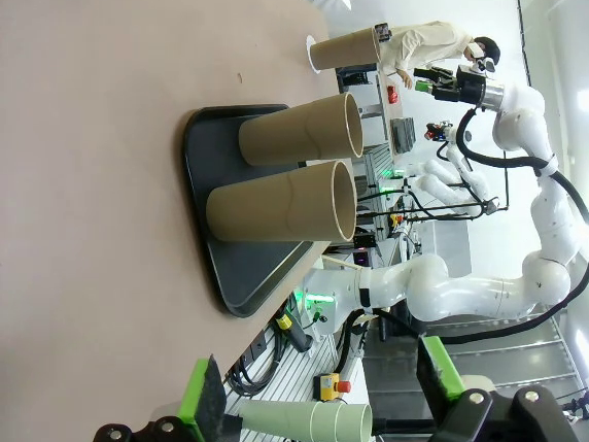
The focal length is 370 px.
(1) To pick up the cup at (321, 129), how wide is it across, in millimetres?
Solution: about 71 mm
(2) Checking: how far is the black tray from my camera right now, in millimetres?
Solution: about 488 mm
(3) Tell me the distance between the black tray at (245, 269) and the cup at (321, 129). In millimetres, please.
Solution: about 208 mm
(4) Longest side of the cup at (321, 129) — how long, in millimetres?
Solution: about 168 mm
